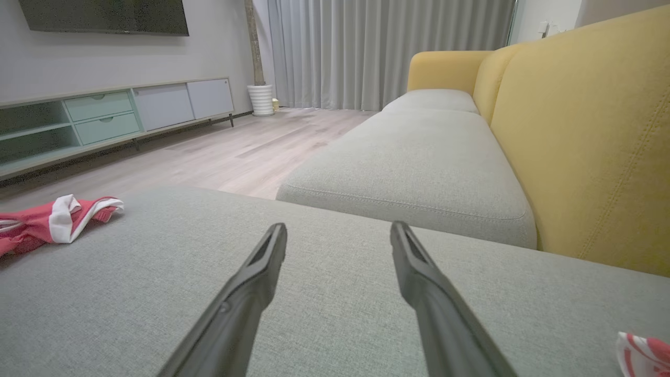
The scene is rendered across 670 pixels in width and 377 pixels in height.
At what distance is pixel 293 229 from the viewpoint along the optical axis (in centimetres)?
36.2

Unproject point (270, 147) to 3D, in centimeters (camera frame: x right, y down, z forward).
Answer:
(-52.1, -50.5, 209.2)

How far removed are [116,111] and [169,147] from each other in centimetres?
46.3

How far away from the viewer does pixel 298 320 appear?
22.1 centimetres

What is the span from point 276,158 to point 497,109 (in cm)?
134.7

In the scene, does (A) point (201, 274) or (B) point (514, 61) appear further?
(B) point (514, 61)

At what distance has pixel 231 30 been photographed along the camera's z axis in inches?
116.99

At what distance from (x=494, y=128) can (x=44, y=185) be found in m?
2.570

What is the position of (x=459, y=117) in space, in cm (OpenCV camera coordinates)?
(54.9, -40.7, 113.1)

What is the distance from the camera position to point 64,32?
1.646 meters

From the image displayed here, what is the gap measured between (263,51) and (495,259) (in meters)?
4.150

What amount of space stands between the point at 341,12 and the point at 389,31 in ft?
2.202

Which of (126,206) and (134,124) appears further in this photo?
(134,124)

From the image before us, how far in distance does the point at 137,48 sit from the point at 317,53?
219.2 centimetres

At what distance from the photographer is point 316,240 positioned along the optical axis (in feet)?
1.086

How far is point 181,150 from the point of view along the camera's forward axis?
2.100 m

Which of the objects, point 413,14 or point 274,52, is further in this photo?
point 274,52

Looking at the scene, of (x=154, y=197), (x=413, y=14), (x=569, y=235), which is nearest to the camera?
(x=569, y=235)

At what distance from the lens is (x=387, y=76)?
3385 millimetres

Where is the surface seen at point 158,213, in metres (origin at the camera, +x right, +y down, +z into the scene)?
(-0.290, 0.007, 0.418)

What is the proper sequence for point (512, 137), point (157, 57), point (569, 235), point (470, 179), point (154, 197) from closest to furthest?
point (569, 235), point (154, 197), point (470, 179), point (512, 137), point (157, 57)

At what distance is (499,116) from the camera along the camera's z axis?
3.564ft

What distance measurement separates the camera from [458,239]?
35.5 cm
